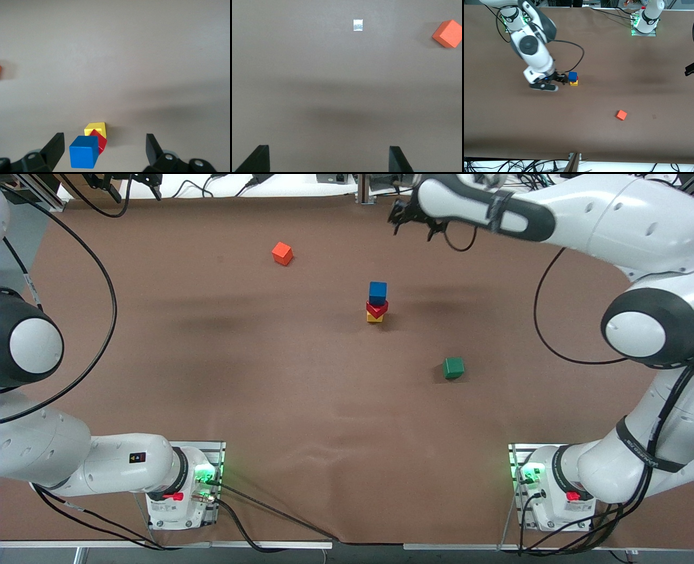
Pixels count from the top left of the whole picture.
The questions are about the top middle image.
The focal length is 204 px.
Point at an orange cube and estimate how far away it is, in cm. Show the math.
Location: (449, 34)
Opposite edges: (441, 44), (458, 23)
Size in pixels = √((458 - 441)² + (44 - 23)²) = 27 px
True size ≈ 6.2 cm
Depth = focal length · true size / size in pixels = 204 · 6.2 / 27 = 46.8 cm
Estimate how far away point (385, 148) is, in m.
0.579
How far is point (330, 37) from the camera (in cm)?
53.4
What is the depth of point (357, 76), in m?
0.549
